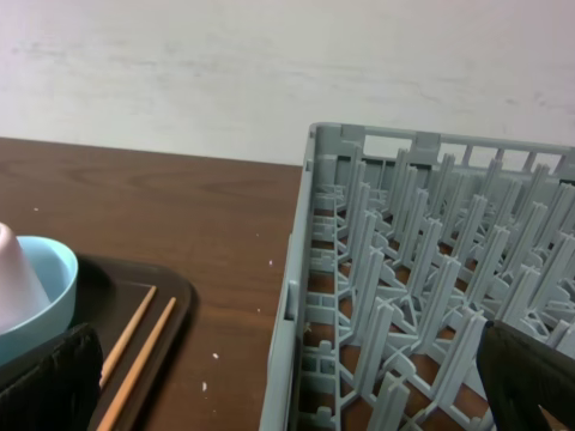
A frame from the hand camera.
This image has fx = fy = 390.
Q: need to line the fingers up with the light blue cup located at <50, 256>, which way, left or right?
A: left
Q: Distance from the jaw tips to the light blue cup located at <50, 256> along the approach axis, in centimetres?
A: It's 20.0cm.
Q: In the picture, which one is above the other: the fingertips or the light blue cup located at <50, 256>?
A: In the picture, the light blue cup located at <50, 256> is above the fingertips.
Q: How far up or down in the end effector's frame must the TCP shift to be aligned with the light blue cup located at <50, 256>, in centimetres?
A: Shift 9.2cm down.
